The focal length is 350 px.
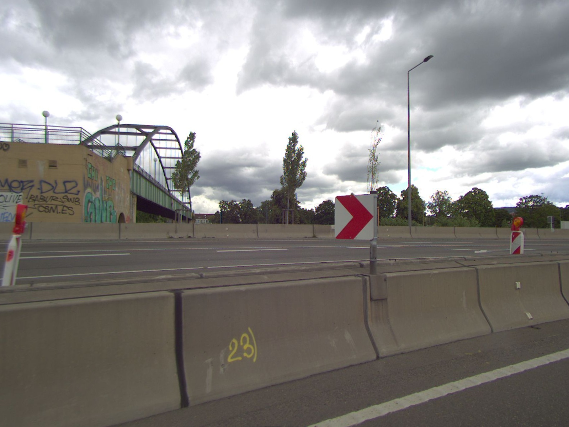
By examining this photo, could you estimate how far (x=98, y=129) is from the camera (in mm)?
37332

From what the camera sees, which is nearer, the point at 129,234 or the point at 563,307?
the point at 563,307

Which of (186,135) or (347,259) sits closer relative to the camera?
(347,259)

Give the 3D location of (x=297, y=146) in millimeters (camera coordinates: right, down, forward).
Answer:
(807, -4235, 23236)

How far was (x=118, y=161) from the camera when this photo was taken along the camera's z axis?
79.0 ft

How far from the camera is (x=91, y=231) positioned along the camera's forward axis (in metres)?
15.9

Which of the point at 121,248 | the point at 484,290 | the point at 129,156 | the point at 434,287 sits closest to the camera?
the point at 434,287

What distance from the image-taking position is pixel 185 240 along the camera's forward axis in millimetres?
16333

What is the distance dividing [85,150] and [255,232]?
9746 mm

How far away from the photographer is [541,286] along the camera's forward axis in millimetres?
5518

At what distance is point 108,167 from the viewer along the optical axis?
21.9 metres

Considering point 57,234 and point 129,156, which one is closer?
point 57,234

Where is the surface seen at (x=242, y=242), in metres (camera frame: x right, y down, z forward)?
(-1.94, 1.26, 15.88)

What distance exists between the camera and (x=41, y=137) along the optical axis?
55.5 feet

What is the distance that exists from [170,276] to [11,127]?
15.2 meters

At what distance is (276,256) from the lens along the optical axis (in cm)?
1141

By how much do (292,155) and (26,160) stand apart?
14900 mm

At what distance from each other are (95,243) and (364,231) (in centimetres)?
1277

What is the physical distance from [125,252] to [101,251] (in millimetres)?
808

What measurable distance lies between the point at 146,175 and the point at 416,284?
1490 inches

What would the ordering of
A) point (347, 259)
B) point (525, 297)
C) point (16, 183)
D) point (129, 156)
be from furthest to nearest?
point (129, 156), point (16, 183), point (347, 259), point (525, 297)

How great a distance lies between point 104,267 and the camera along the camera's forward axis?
8260mm

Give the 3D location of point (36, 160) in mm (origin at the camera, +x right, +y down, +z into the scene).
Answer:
(-12135, -2494, 16746)
